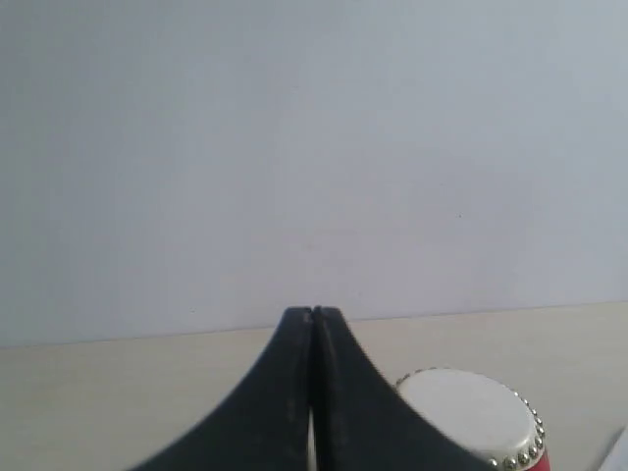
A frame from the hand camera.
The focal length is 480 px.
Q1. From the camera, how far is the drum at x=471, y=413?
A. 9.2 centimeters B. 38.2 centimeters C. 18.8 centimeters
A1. B

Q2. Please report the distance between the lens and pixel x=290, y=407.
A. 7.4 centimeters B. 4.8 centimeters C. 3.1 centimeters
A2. A

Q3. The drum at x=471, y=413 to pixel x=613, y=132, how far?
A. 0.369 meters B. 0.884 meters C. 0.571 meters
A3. C

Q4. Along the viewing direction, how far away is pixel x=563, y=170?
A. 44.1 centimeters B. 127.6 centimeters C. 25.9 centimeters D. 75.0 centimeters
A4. D

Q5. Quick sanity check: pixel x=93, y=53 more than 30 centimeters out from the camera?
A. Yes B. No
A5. A

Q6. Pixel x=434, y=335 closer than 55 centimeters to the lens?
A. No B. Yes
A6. A

